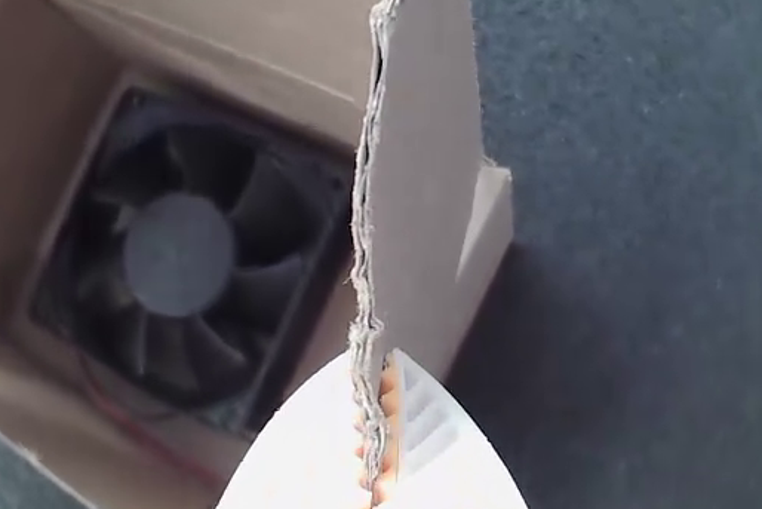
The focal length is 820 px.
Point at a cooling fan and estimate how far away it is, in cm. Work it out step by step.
Pixel: (194, 260)
Edge pixels: (139, 386), (253, 125)
Apparent span = sqrt((253 - 139)^2 + (386 - 125)^2) = 285 px
Actual span ≈ 9.9 cm
Depth = focal length * actual span / apparent span = 820 * 9.9 / 285 = 28.5 cm
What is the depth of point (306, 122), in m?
0.255
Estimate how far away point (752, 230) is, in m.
0.260
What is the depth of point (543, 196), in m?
0.277
